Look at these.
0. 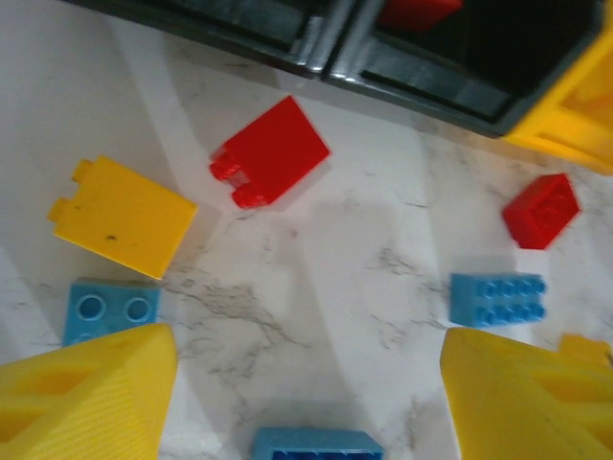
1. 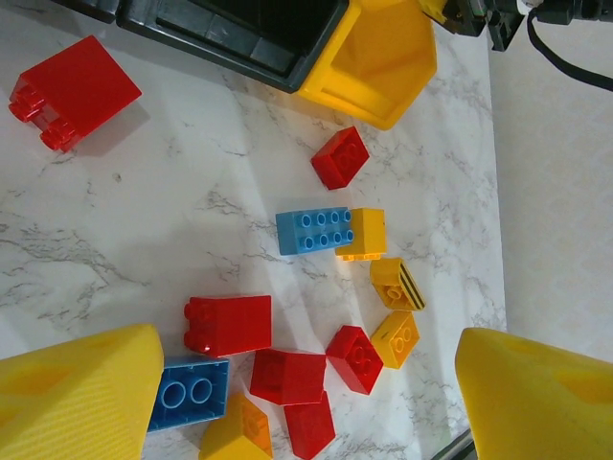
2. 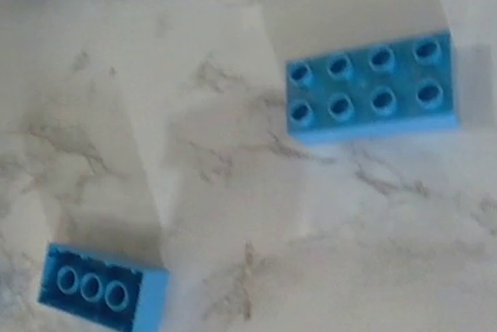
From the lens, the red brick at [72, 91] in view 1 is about 16.2 cm away.
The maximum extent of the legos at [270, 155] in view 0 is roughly 4.4 cm.
